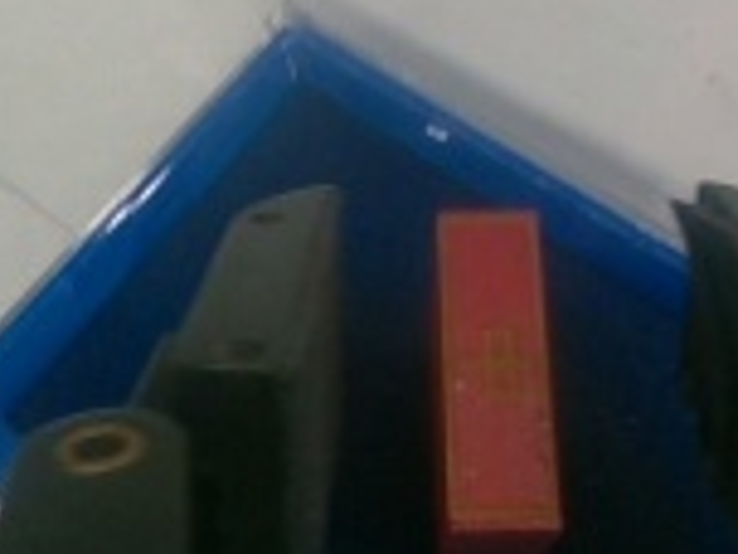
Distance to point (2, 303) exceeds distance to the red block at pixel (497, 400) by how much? 61 mm
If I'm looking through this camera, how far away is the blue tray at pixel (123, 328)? 151 mm
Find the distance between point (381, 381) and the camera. 147 mm
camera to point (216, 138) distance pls 161 mm
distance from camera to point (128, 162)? 179 mm
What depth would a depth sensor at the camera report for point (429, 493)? 140 mm
